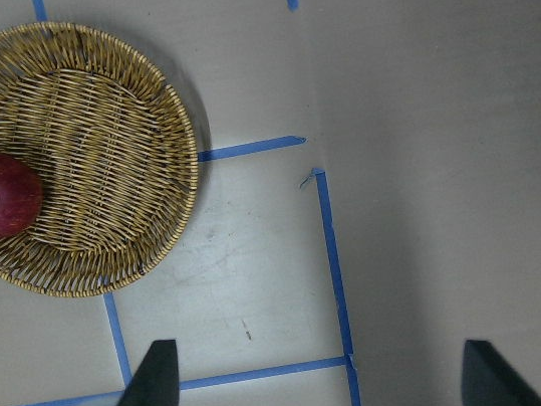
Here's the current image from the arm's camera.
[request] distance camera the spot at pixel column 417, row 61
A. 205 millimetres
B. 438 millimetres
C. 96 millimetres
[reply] B
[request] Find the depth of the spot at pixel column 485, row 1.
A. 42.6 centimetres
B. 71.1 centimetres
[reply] A
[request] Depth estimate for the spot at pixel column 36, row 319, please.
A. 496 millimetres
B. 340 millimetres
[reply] A
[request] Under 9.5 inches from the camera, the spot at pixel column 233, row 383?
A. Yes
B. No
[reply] B
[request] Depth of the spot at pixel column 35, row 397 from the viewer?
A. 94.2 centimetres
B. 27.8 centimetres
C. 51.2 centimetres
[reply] C
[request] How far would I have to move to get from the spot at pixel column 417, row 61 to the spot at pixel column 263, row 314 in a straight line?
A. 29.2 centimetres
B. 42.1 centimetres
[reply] A
